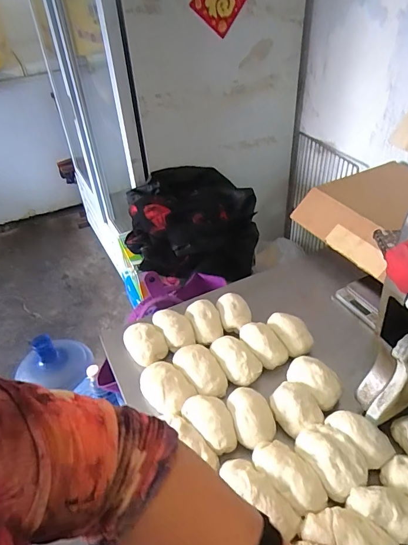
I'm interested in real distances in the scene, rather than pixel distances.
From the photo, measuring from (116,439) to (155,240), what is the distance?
777 millimetres

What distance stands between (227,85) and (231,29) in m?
0.137

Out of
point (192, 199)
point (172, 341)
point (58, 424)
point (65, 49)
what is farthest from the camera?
point (65, 49)

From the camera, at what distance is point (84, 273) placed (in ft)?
6.975

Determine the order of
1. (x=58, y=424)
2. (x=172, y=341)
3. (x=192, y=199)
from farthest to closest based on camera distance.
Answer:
(x=192, y=199)
(x=172, y=341)
(x=58, y=424)

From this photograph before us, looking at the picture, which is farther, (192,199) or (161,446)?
(192,199)

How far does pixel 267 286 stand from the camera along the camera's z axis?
2.522 feet

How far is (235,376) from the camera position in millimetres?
587

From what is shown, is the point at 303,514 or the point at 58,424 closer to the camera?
the point at 58,424

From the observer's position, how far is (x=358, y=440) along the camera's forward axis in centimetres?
48.3

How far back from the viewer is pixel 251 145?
4.081ft

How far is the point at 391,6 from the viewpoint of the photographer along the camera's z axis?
87.3cm

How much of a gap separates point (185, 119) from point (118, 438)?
975 mm

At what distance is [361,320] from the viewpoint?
0.689 m

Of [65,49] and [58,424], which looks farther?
[65,49]

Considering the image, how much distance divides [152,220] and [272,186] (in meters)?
0.582

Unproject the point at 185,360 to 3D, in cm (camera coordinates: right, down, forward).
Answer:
(-2.9, 13.7, 60.6)

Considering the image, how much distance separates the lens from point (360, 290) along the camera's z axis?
73.5cm

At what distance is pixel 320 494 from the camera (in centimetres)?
45.5

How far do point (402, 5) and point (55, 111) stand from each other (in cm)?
164.8

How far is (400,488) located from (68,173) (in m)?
2.216

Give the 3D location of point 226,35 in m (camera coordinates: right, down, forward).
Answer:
(0.063, -0.645, 1.066)

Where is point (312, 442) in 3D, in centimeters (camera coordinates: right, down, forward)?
(13.5, 21.1, 48.7)
